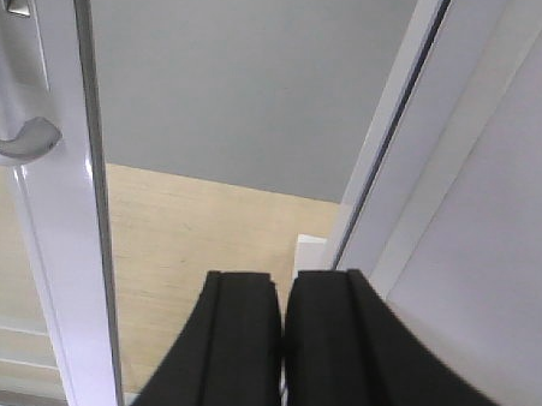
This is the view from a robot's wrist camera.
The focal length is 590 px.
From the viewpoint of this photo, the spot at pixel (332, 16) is 2.06 m away.
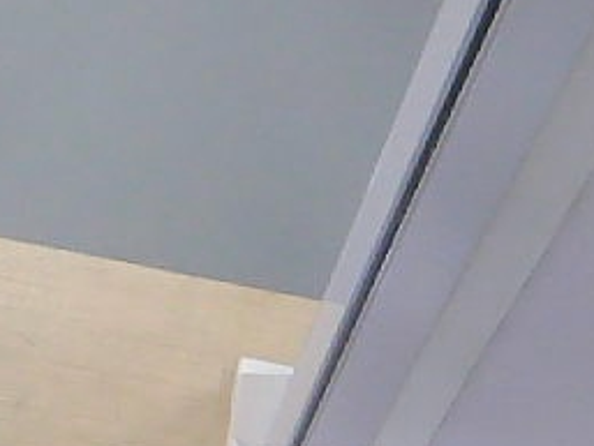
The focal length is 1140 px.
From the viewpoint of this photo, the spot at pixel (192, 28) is 1.83 m away.
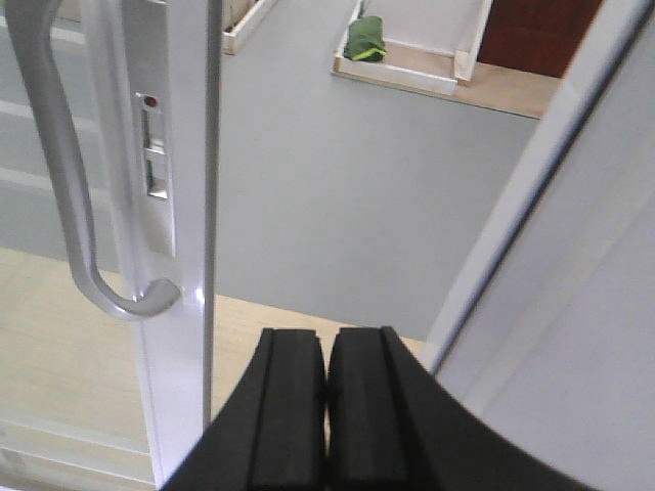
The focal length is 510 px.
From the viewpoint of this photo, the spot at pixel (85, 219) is 0.36 m away.
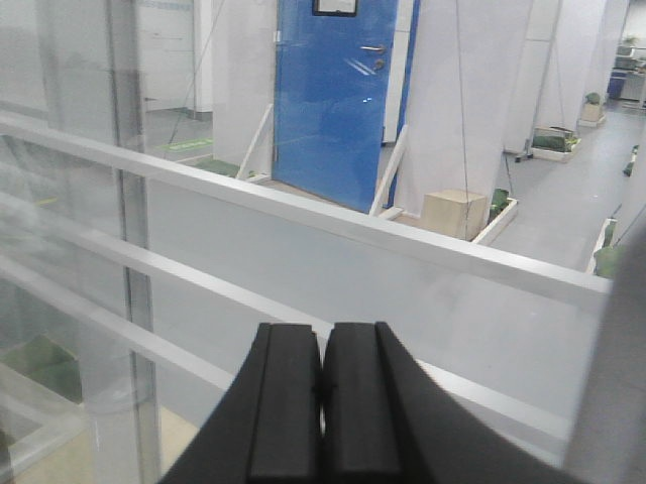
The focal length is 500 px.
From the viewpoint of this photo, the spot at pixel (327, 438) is 0.08 m away.
